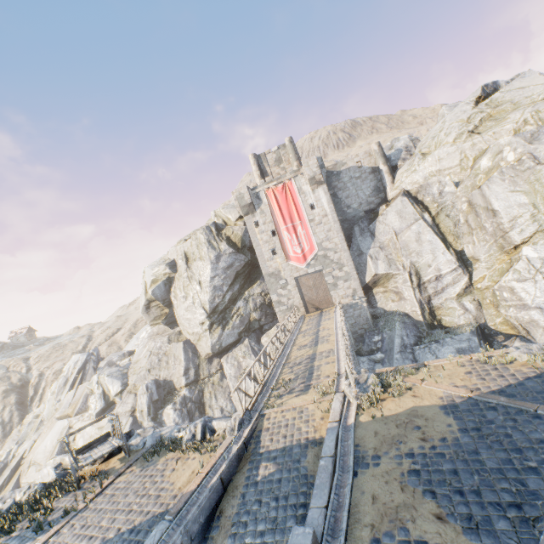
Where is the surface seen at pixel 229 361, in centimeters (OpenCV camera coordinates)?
(-460, 961, 2916)

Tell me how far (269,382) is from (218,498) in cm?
584

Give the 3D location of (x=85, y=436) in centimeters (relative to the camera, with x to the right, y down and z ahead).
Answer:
(-1998, 1761, 2912)

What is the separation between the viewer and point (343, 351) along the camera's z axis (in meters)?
10.2

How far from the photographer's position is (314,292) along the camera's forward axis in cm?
2794

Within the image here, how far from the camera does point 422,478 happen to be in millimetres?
5570

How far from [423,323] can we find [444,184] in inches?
489

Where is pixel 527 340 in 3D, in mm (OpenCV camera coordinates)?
(16081, 4308, 17125)

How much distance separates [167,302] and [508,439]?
3455 cm

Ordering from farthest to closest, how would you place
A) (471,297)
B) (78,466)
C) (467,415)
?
(471,297) → (78,466) → (467,415)

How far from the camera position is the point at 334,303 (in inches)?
1078

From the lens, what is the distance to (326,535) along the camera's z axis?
4977 millimetres

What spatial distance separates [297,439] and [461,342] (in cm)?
1708

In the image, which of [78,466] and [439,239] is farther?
[439,239]

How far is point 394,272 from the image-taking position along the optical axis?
25.1 m

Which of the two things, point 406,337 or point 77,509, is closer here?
point 77,509

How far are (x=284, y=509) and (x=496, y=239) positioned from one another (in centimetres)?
2163

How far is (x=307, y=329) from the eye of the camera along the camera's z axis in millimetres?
21391

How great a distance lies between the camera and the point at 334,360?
13.1 meters

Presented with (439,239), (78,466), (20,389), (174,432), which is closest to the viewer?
(78,466)

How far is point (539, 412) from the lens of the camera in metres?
6.20

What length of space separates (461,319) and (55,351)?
68.3m

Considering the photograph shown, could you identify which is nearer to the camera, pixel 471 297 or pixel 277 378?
pixel 277 378
